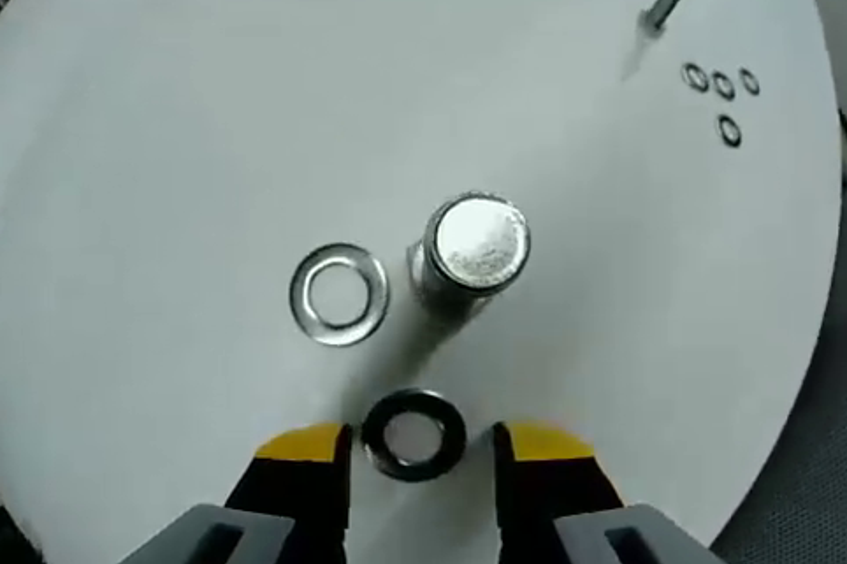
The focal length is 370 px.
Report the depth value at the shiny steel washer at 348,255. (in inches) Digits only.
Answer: 5.2
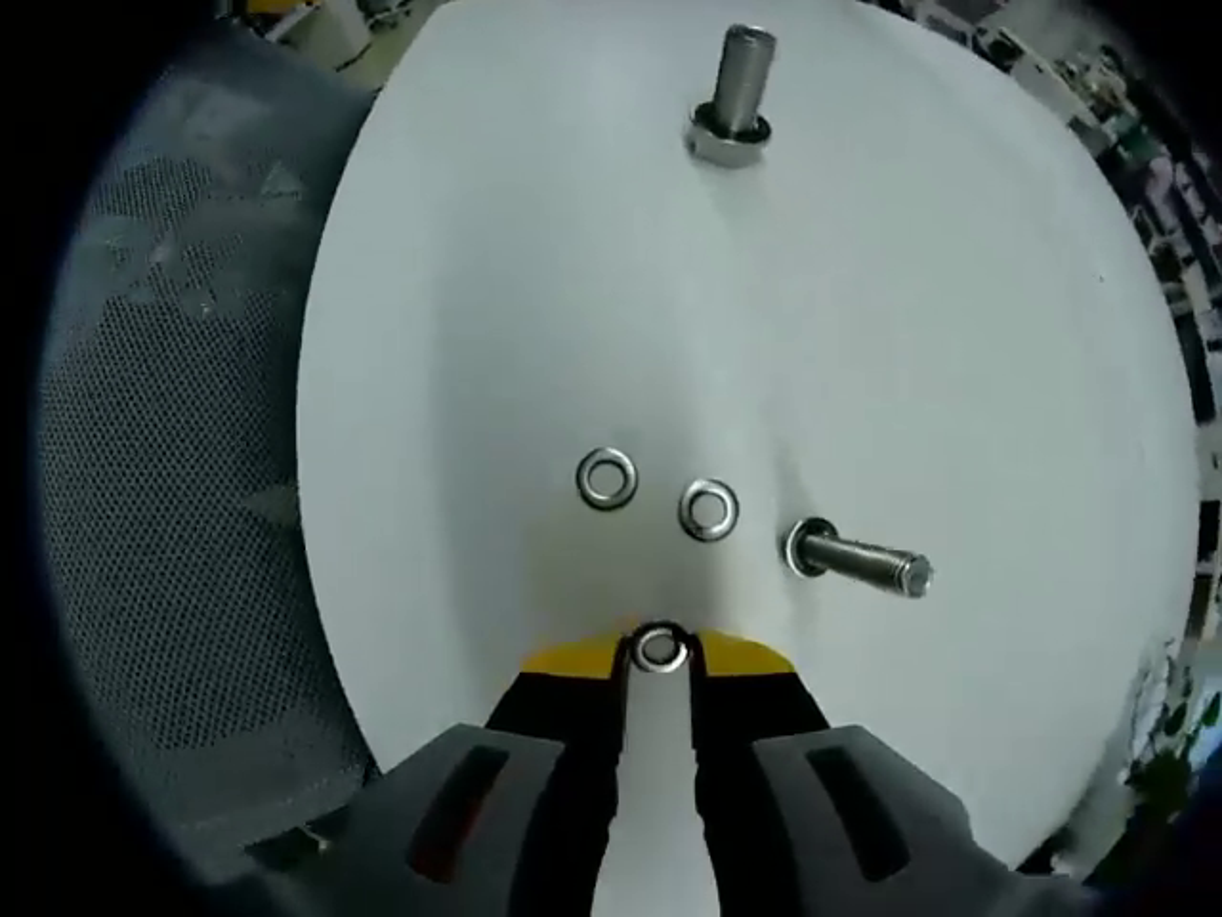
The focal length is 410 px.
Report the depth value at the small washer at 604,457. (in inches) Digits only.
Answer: 5.0
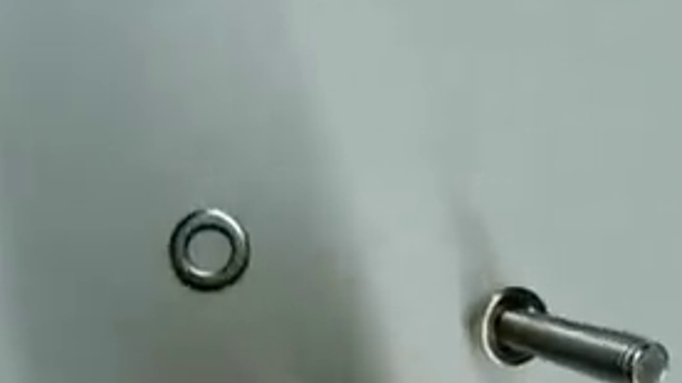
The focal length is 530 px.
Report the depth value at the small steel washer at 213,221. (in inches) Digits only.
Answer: 4.8
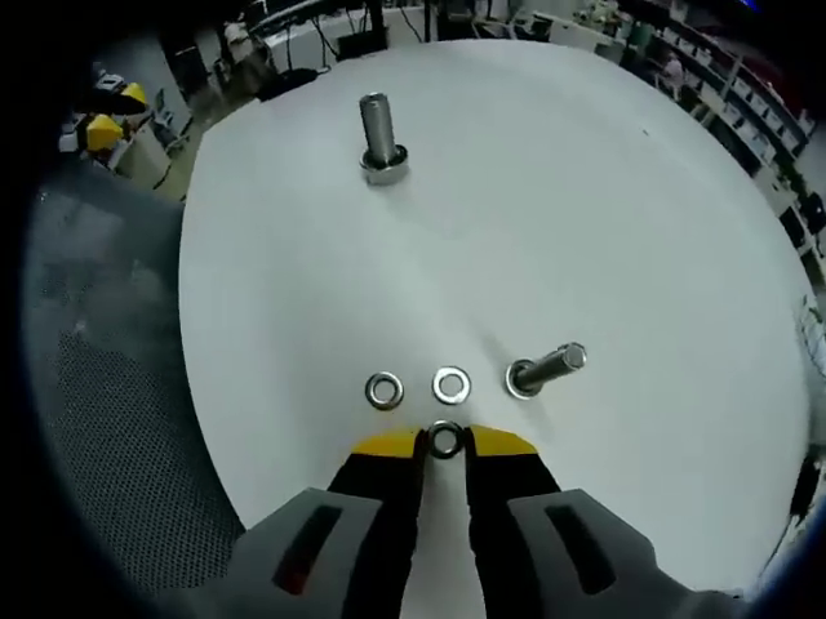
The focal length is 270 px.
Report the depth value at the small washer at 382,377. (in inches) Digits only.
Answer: 5.2
